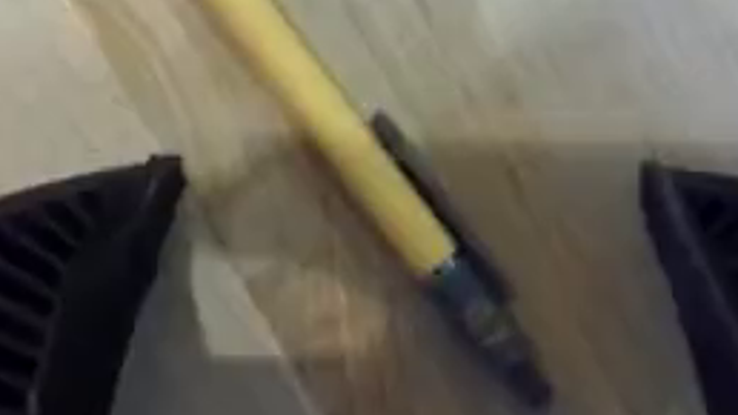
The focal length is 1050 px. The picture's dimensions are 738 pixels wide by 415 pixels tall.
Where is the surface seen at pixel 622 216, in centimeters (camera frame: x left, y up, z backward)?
(-5.1, -0.2, -21.1)

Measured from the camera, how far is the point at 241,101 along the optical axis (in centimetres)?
20.8

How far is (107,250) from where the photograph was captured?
0.597 ft

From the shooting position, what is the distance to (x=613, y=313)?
21.3 centimetres

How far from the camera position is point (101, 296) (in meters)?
0.180

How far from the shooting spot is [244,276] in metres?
0.212

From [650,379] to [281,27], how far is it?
102 millimetres

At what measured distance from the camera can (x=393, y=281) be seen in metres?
0.212

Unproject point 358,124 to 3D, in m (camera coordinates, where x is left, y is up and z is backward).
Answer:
(0.002, 0.016, -0.202)

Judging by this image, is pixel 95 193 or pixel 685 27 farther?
pixel 685 27

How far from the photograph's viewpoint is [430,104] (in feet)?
0.685

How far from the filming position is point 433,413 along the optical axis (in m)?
0.214

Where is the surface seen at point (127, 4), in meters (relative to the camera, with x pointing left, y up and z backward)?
(0.048, 0.041, -0.206)

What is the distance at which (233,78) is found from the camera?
0.683 feet

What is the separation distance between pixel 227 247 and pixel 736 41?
0.111 m

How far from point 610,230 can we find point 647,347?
25 mm

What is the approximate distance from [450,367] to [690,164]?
6.3cm

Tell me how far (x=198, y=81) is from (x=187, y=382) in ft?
0.196

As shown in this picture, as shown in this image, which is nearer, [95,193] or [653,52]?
[95,193]

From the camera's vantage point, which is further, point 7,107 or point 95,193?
point 7,107

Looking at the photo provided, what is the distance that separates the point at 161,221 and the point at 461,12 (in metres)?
0.072
